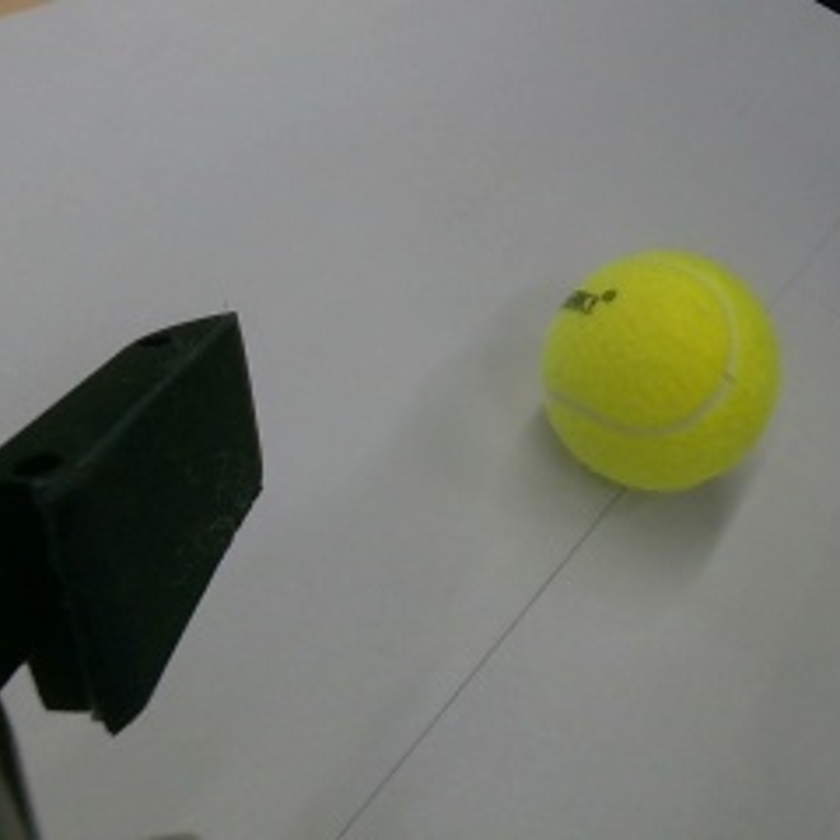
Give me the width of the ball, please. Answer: 6.2 centimetres
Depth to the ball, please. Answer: 18.6 centimetres
